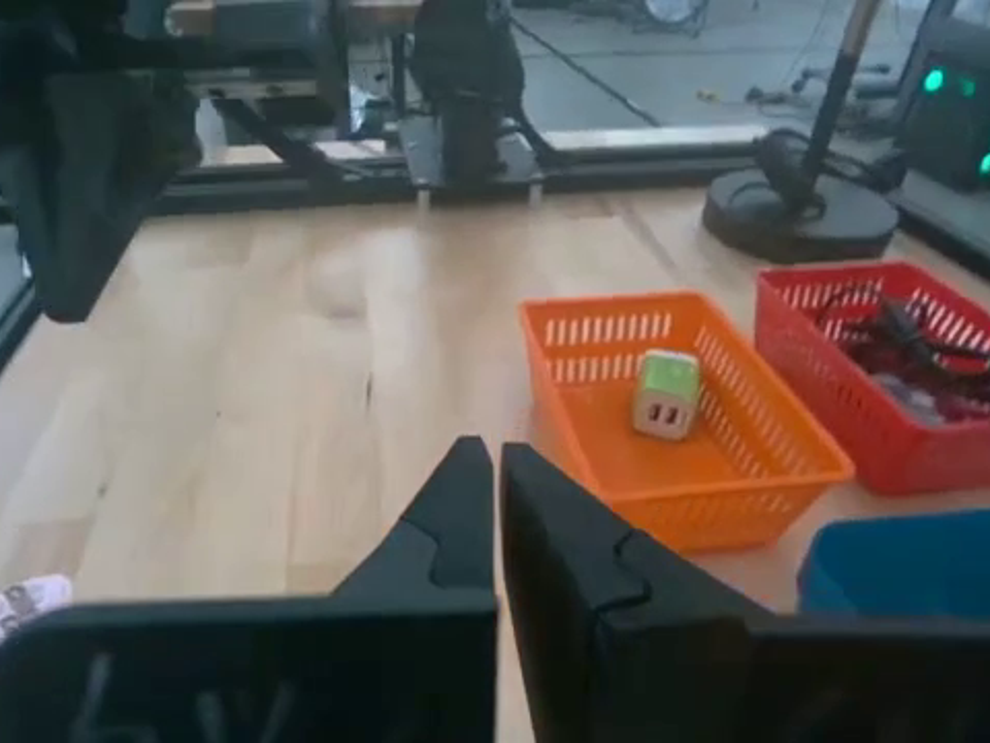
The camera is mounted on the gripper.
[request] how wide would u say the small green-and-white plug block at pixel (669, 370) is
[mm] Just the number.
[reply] 30
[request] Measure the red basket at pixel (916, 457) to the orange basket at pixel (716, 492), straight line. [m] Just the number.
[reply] 0.120
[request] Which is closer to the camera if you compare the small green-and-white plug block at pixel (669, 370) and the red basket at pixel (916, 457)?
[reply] red basket
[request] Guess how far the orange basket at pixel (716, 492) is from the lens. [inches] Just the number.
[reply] 10.5
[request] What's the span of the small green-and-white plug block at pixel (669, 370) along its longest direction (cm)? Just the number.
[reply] 4.7
